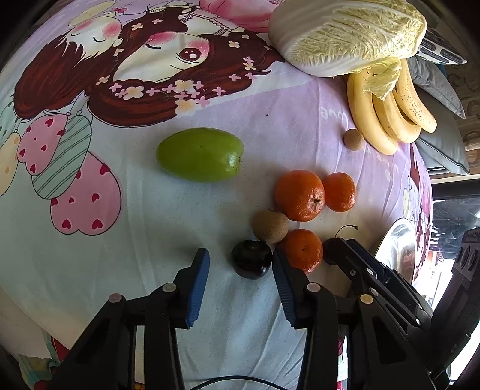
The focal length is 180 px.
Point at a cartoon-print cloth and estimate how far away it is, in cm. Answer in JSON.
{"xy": [110, 77], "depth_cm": 10.0}
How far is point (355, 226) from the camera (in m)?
0.179
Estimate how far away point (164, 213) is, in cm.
11.7
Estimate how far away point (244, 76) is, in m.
0.139
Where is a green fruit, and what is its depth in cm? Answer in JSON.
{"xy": [205, 154], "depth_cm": 10.2}
